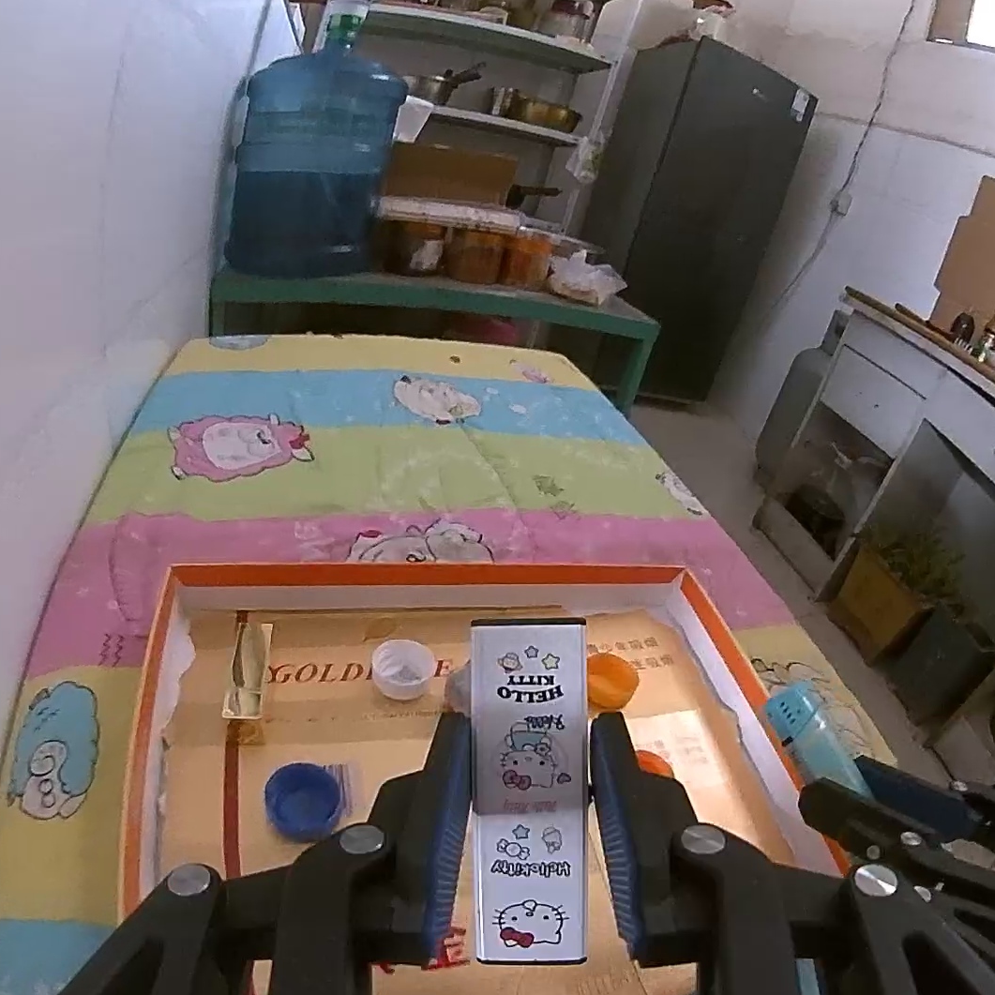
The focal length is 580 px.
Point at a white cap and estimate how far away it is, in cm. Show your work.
Pixel: (401, 669)
Edges: (370, 670), (436, 670)
Span in pixels = 436 - 370 = 66 px
Actual span: about 3.1 cm
Depth = focal length * actual span / span in pixels = 580 * 3.1 / 66 = 27.2 cm
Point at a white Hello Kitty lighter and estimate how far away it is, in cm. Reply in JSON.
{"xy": [528, 789], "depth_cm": 11.6}
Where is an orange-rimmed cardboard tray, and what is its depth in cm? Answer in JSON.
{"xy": [411, 575], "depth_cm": 29.7}
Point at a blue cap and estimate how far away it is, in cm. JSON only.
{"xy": [303, 800], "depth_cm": 19.6}
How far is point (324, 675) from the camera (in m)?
0.26
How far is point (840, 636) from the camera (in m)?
1.32
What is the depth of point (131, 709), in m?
0.22
